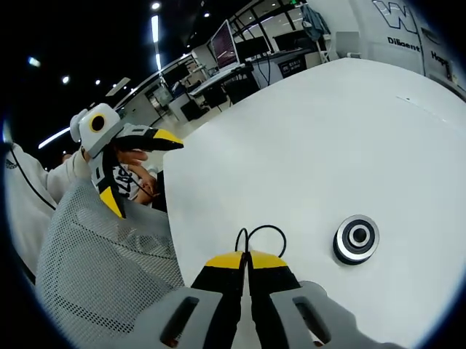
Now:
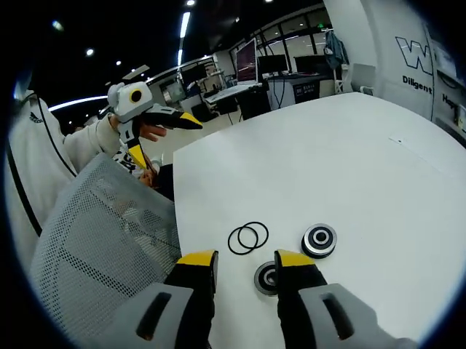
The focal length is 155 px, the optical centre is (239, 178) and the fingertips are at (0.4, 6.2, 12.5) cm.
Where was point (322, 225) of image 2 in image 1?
[359, 216]
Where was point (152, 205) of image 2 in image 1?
[145, 223]
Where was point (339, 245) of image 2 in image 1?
[381, 243]
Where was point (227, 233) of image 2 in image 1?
[233, 244]
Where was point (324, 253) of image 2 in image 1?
[364, 258]
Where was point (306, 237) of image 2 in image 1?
[340, 238]
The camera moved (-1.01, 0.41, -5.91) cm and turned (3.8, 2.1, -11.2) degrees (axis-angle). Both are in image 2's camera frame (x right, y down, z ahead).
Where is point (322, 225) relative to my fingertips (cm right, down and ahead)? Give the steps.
Match in image 1: (359, 216)
Lens distortion: too large to triangulate
Estimated depth ≈ 16.5 cm
Right of the camera ≈ 10.3 cm
Down from the camera ≈ 5.7 cm
Offset = (right, down, depth) − fingertips = (10.3, 5.7, 16.5) − (0.4, 6.2, 12.5) = (9.9, -0.5, 4.0) cm
Between the fingers? no
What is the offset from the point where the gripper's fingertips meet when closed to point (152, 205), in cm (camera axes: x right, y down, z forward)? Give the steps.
Match in image 1: (145, 223)
Lens distortion: too large to triangulate
Estimated depth ≈ 25.4 cm
Right of the camera ≈ -16.3 cm
Down from the camera ≈ 5.0 cm
Offset = (right, down, depth) − fingertips = (-16.3, 5.0, 25.4) − (0.4, 6.2, 12.5) = (-16.7, -1.2, 12.9) cm
Between the fingers? no
